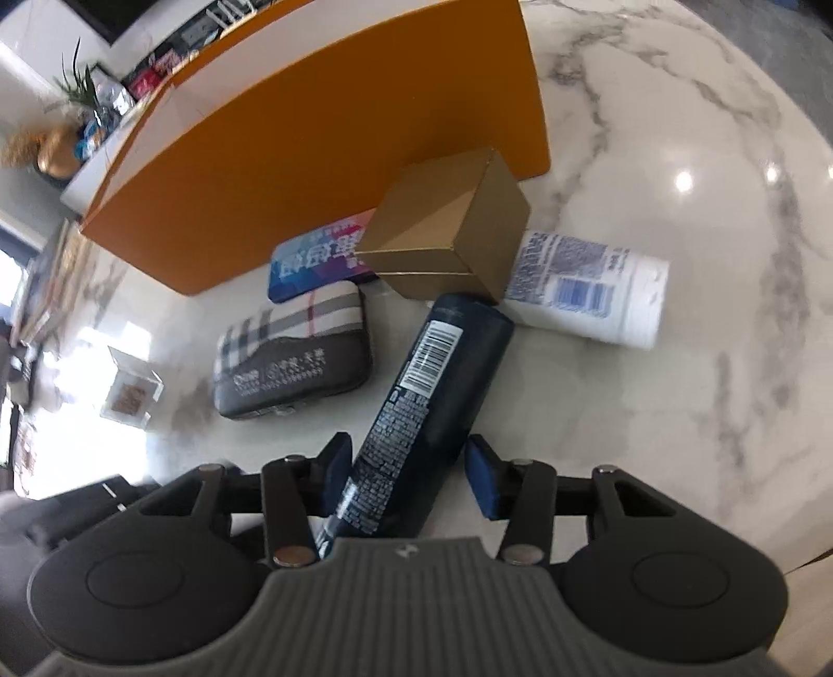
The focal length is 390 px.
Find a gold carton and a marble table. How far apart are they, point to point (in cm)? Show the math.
Gold carton: at (448, 234), depth ≈ 14.1 cm
Marble table: at (651, 365), depth ≈ 14.9 cm
Gap in the image plane ≈ 10.5 cm
Depth gap = 14.9 − 14.1 = 0.8 cm
Straight-line distance = √(gap in the image plane² + depth gap²) = √(10.5² + 0.8²) = 10.5 cm
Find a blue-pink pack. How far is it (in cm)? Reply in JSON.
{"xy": [313, 261], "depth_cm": 22.1}
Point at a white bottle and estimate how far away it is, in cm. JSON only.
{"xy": [589, 292], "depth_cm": 14.5}
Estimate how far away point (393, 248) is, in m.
0.156
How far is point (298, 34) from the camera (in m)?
0.256
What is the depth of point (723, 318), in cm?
14.0
